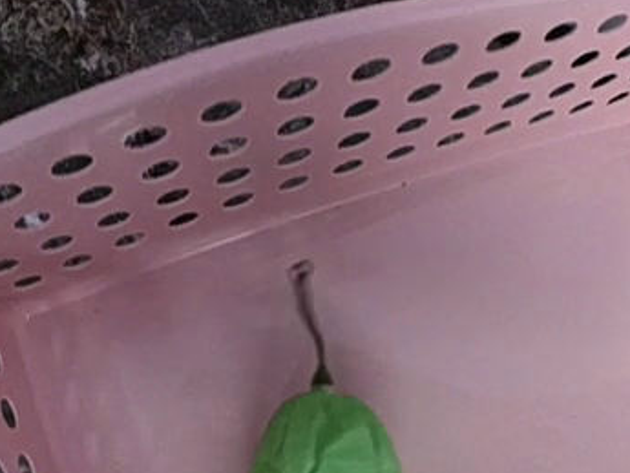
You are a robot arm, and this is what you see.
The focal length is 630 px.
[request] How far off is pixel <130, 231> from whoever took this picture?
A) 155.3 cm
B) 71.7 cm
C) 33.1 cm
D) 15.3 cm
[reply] D) 15.3 cm
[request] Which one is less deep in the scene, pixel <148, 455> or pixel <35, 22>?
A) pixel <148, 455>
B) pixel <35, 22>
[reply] A) pixel <148, 455>
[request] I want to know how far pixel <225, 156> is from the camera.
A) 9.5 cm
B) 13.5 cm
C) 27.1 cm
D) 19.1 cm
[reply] B) 13.5 cm
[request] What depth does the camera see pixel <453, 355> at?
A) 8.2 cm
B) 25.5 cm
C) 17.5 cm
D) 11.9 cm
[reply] C) 17.5 cm
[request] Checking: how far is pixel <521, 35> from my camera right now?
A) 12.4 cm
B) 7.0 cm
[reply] A) 12.4 cm
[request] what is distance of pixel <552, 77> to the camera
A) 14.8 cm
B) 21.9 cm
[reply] A) 14.8 cm
